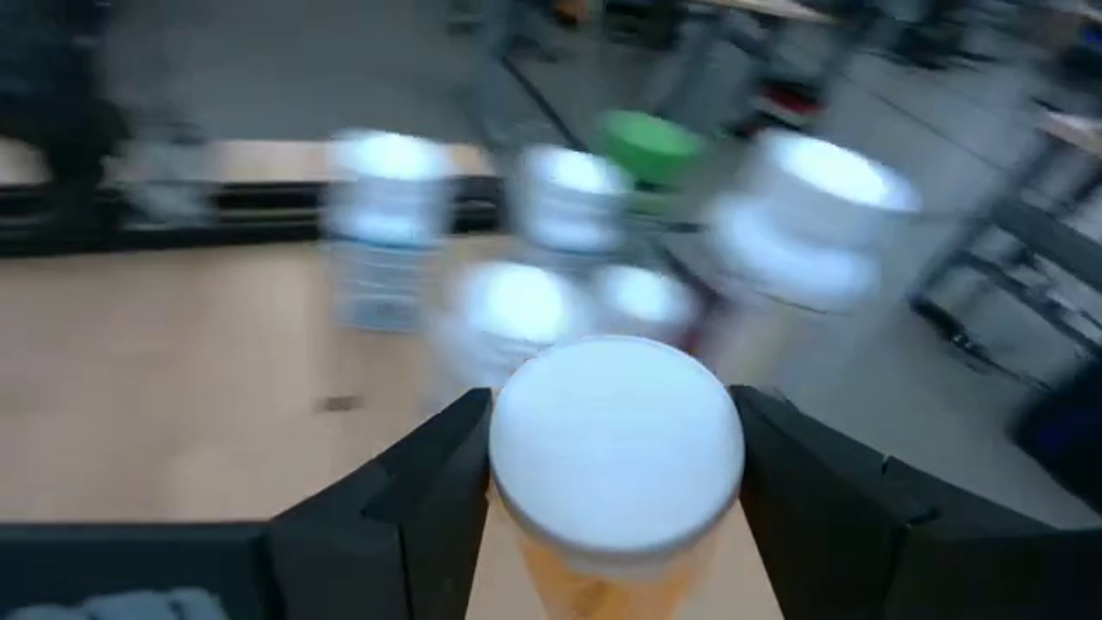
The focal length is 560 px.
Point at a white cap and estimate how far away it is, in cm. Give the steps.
Position in the image: (613, 422)
Edges: (489, 451), (742, 451)
Size in pixels = 742 − 489 = 253 px
True size ≈ 4.2 cm
Distance from the camera = focal length × true size / size in pixels = 560 × 4.2 / 253 = 9.3 cm
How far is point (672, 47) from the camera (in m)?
3.87
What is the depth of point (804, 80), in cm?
320.7
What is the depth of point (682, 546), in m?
0.09
